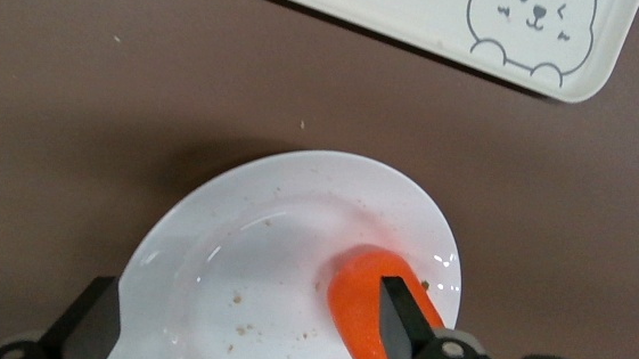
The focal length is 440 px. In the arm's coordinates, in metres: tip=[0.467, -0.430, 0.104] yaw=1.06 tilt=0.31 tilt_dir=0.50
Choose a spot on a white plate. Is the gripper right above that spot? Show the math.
White plate: at (224, 282)
Where the gripper would land: (217, 192)
Error right in the picture: about 0.002 m
Error up in the picture: about -0.067 m
Picture right, in the arm's axes = (cos(yaw), sin(yaw)) = (cos(1.06), sin(1.06)) = (0.489, 0.872)
Picture up, in the arm's axes = (-sin(yaw), cos(yaw)) = (-0.872, 0.489)
Move = error right * picture right + error up * picture up = 0.002 * (0.489, 0.872) + (-0.067) * (-0.872, 0.489) = (0.059, -0.031) m
New position = tip + move = (0.467, -0.430) + (0.059, -0.031) = (0.526, -0.461) m
Distance to move = sqrt(0.059^2 + (-0.031)^2) = 0.067 m
Lined up (within 0.02 m)? 0.067 >= 0.02, so no
